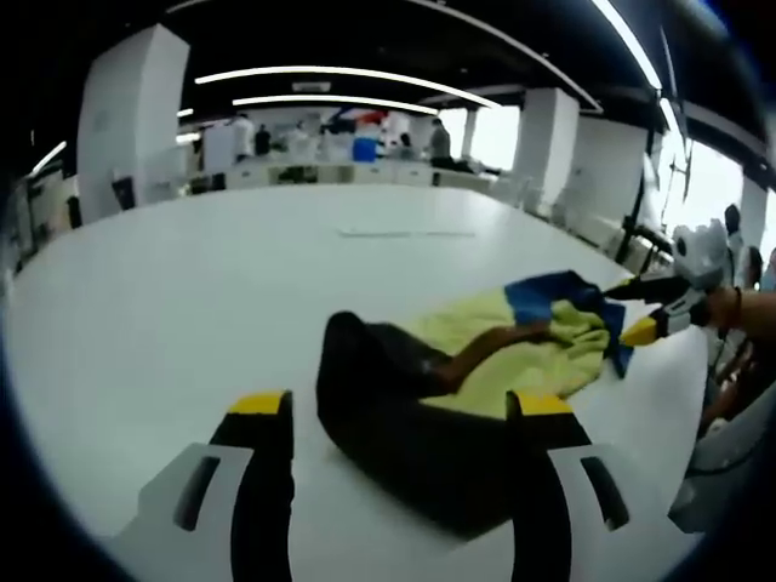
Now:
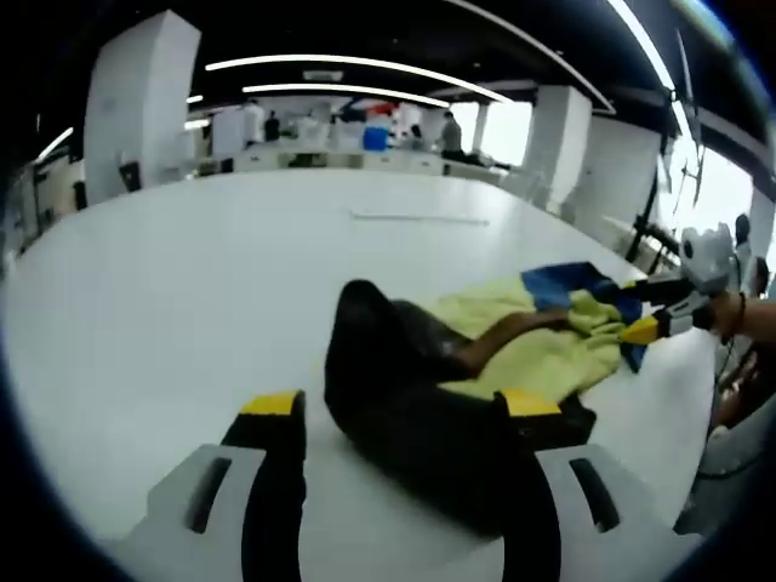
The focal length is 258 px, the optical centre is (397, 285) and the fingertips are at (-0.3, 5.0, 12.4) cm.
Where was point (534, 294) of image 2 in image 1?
[514, 307]
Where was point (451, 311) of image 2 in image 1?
[432, 329]
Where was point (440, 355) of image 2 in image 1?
[420, 373]
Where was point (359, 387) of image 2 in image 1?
[345, 406]
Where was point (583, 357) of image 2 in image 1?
[564, 366]
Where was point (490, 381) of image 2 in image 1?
[469, 395]
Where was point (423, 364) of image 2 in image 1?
[404, 382]
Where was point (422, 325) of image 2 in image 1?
[401, 346]
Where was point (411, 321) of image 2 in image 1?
[391, 343]
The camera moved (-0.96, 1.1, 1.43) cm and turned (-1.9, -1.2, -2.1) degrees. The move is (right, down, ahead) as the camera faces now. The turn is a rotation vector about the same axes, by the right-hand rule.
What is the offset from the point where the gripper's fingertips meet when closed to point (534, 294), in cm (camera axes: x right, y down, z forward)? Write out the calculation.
Match in image 1: (514, 307)
Lens distortion: too large to triangulate
Estimated depth: about 23.6 cm
Right of the camera: about 13.9 cm
Down from the camera: about 0.9 cm
From the fingertips = (right, down, depth) - fingertips = (13.9, 0.9, 23.6) - (-0.3, 5.0, 12.4) = (14.2, -4.1, 11.2) cm
Between the fingers? no
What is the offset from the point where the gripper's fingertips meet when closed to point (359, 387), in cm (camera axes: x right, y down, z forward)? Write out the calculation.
Match in image 1: (345, 406)
Lens distortion: too large to triangulate
Estimated depth: about 11.7 cm
Right of the camera: about -1.8 cm
Down from the camera: about 5.0 cm
From the fingertips = (right, down, depth) - fingertips = (-1.8, 5.0, 11.7) - (-0.3, 5.0, 12.4) = (-1.5, 0.0, -0.7) cm
Between the fingers? yes
